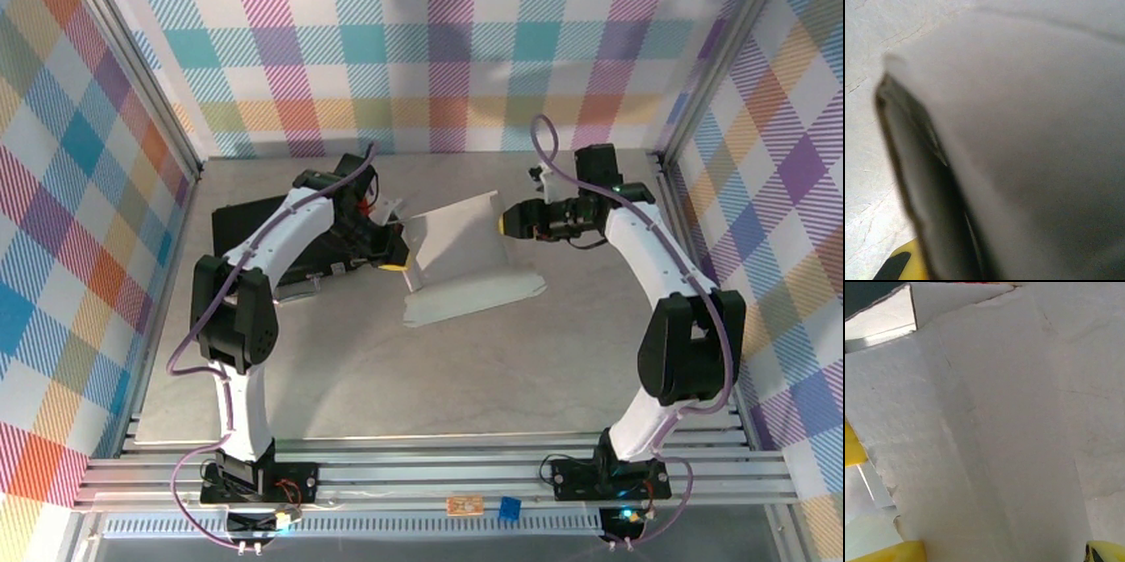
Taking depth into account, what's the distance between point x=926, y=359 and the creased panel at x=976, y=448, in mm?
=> 22 mm
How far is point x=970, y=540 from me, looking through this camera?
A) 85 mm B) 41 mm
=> A)
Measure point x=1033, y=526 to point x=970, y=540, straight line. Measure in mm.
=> 18 mm
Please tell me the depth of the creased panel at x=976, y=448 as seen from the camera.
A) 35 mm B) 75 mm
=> B)
